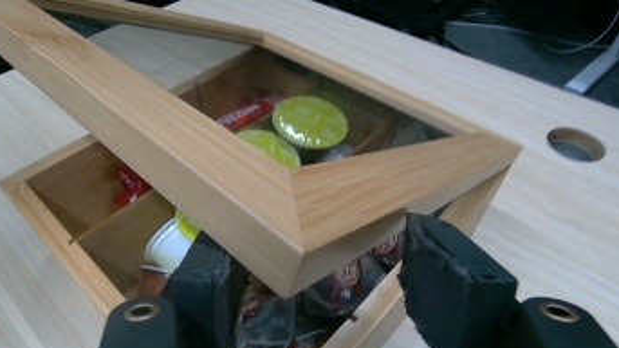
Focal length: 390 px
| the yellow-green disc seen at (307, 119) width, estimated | 5.3 cm |
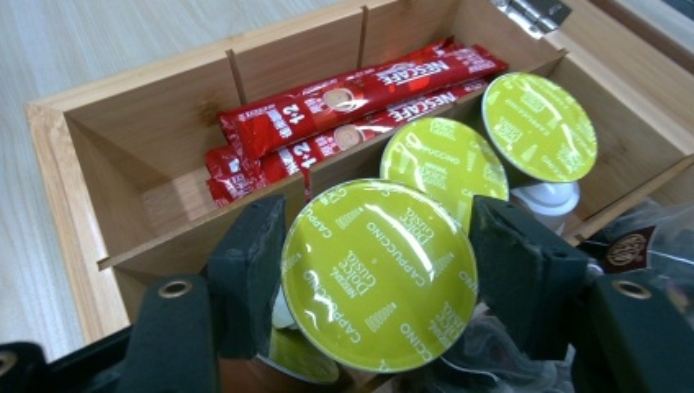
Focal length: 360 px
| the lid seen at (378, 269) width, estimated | 4.7 cm |
